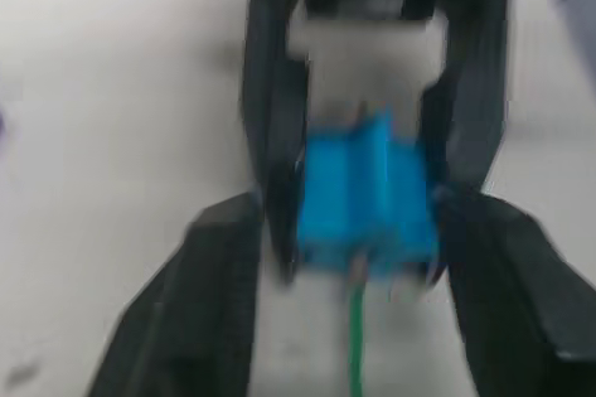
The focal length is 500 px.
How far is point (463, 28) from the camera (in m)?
0.121
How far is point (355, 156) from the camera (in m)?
0.115
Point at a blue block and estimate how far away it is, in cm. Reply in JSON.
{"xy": [364, 198], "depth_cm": 10.8}
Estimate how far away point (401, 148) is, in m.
0.118
